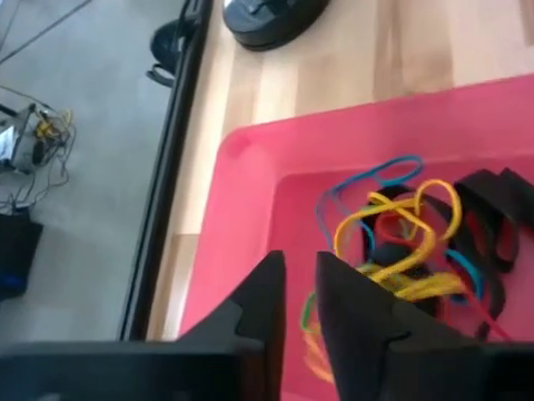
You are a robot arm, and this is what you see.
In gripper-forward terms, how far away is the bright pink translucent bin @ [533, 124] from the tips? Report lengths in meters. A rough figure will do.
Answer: 0.10 m.
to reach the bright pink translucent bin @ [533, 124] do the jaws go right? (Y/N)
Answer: Y.
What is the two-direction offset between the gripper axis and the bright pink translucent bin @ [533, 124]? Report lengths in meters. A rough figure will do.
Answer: Right: 0.13 m, up: 0.03 m.
